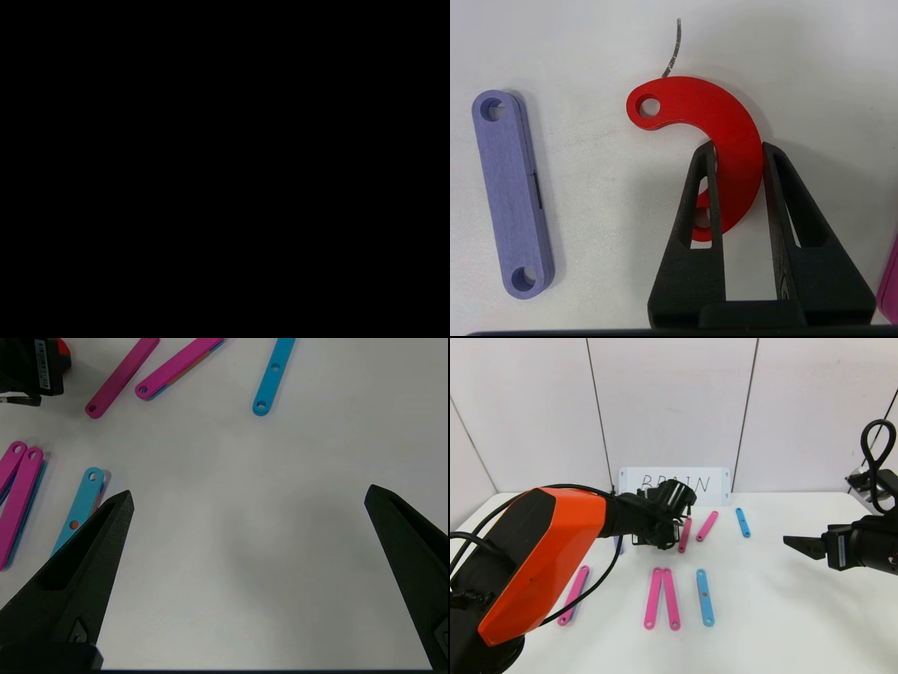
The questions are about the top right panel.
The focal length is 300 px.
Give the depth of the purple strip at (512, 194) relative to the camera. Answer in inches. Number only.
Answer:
4.8
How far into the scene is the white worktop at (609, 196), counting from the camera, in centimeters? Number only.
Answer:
12.8
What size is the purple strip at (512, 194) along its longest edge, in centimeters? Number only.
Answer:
8.7
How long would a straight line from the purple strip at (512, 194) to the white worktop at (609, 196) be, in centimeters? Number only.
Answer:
3.9
